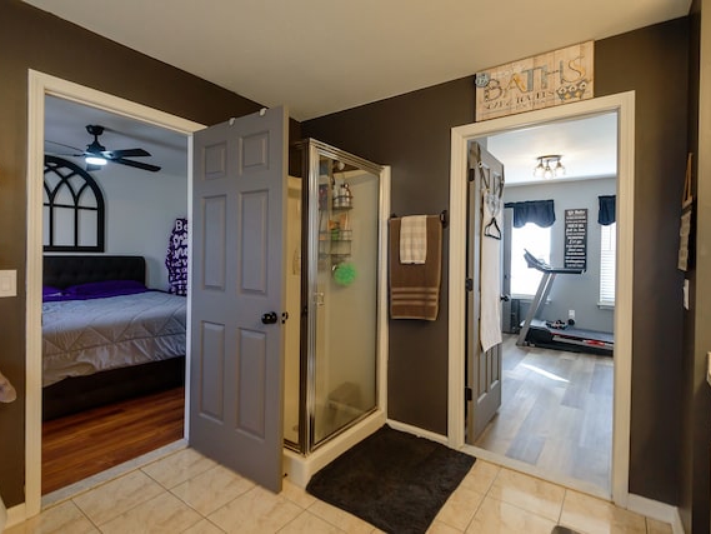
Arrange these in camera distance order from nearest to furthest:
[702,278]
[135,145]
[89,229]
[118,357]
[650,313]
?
[702,278]
[650,313]
[118,357]
[135,145]
[89,229]

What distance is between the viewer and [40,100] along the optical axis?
1732 millimetres

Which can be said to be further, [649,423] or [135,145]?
[135,145]

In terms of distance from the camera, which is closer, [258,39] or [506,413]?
[258,39]

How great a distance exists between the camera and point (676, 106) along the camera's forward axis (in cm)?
183

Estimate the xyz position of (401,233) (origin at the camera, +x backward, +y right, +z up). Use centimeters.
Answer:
(-258, 32, 23)

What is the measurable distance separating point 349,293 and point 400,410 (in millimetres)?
936

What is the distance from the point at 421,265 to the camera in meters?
2.52

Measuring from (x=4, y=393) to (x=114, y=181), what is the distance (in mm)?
4374

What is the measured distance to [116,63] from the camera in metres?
2.01

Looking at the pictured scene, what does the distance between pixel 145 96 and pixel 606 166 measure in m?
5.35

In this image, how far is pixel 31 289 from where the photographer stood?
174 cm

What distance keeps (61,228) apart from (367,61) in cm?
457

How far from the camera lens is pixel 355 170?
2.58 m

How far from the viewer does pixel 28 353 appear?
5.67ft

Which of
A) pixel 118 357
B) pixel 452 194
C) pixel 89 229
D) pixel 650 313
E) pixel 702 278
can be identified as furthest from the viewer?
pixel 89 229

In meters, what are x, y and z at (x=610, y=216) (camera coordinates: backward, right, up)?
(-5.53, 3.70, 0.73)

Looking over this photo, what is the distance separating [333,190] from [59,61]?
156cm

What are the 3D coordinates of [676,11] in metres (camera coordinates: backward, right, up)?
(-1.77, 1.48, 1.18)

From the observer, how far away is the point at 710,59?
4.91 feet

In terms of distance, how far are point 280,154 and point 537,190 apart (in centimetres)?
544

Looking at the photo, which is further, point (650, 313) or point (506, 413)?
point (506, 413)

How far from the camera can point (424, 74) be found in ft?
7.77
